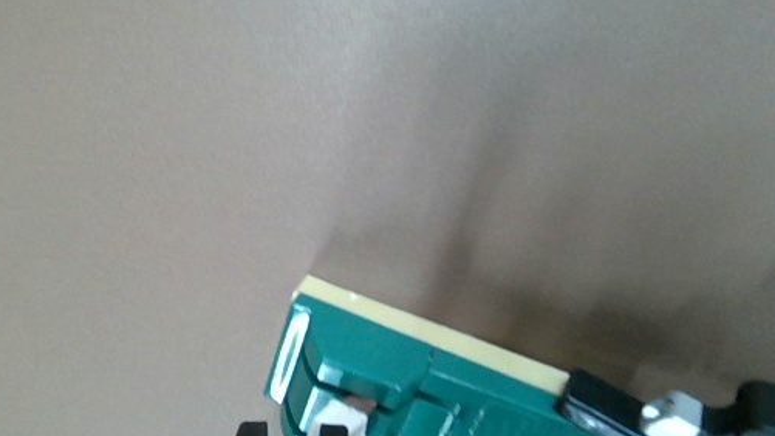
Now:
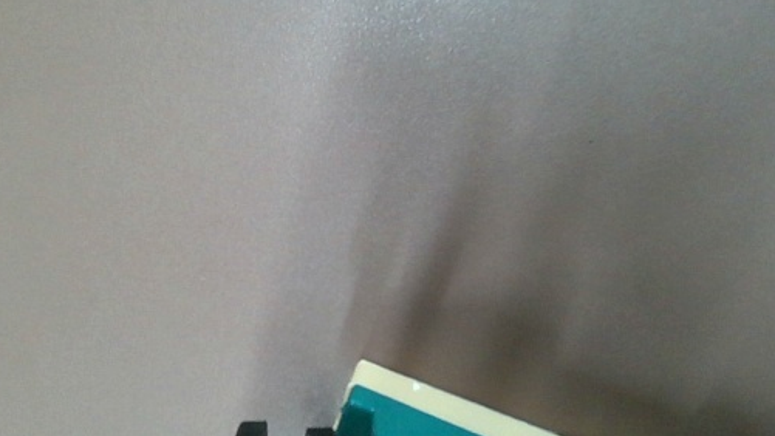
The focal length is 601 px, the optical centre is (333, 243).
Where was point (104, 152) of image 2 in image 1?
[85, 95]
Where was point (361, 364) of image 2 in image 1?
[306, 278]
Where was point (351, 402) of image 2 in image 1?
[296, 306]
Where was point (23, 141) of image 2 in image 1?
[14, 87]
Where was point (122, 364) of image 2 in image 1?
[103, 285]
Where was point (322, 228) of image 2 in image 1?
[273, 160]
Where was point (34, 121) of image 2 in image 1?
[23, 68]
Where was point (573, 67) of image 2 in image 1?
[479, 18]
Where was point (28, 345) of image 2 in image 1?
[20, 271]
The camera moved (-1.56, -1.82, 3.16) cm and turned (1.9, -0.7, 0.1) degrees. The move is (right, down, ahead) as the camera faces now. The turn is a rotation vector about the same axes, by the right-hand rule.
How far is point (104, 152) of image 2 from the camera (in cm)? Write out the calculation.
Same point in image 1: (85, 95)
Lens distortion: small
Without the rotation = (85, 95) rotated by (-1.9, 0.7, -0.1) degrees = (95, 117)
Parallax in y = 117 - 152 = -35 px
Pixels from centre = 117 - 243 = -126 px
Depth = (focal length * move down - pixels from centre * move ahead) / parallax = (601 * (-1.82) - (-126) * 3.16) / (-35) = (-1093.82 - (-398.16)) / (-35) = -695.66 / (-35) = 19.9 cm
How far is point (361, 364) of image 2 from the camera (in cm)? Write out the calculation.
Same point in image 1: (306, 278)
Lens distortion: small
Without the rotation = (306, 278) rotated by (-1.9, 0.7, -0.1) degrees = (313, 298)
Parallax in y = 298 - 364 = -66 px
Pixels from centre = 298 - 243 = 55 px
Depth = (focal length * move down - pixels from centre * move ahead) / parallax = (601 * (-1.82) - 55 * 3.16) / (-66) = (-1093.82 - 173.8) / (-66) = -1267.62 / (-66) = 19.2 cm
